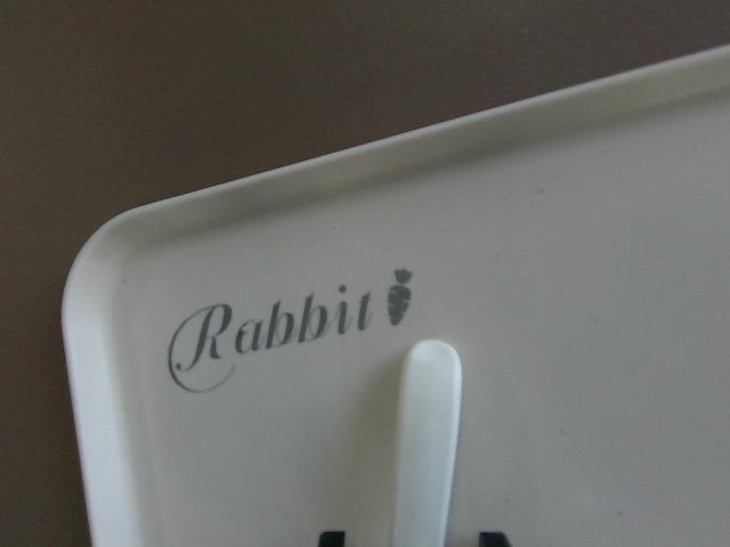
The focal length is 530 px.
In this picture, how far from the camera is point (148, 143)?
a) 350 millimetres
b) 102 millimetres
c) 189 millimetres
c)
In this picture, how far from the camera is point (613, 269)?
a) 708 millimetres
b) 324 millimetres
c) 148 millimetres
c)
In this picture, how far from the camera is point (259, 367)?
a) 275 millimetres
b) 172 millimetres
b)
In this picture, how far from the camera is point (329, 457)?
a) 165 millimetres
b) 46 millimetres
c) 87 millimetres
a)
In this picture, how far from the camera is point (432, 266)?
a) 232 millimetres
b) 160 millimetres
b)
In this picture, how far from the camera is point (668, 19)?
a) 66 millimetres
b) 43 millimetres
c) 150 millimetres
d) 99 millimetres
c)
